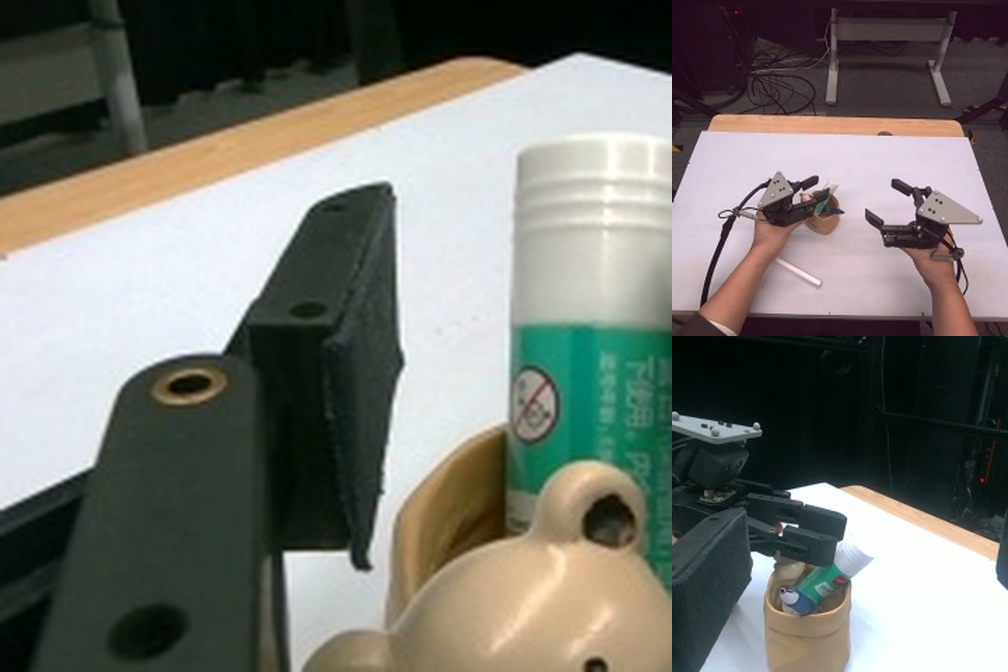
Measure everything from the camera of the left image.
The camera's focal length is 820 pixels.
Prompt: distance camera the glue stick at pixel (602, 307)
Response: 10.3 centimeters

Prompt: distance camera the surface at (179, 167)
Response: 45.7 centimeters

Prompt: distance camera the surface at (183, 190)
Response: 42.9 centimeters

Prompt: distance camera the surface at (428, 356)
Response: 27.2 centimeters

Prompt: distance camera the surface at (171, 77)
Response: 231.6 centimeters

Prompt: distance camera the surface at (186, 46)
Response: 230.3 centimeters

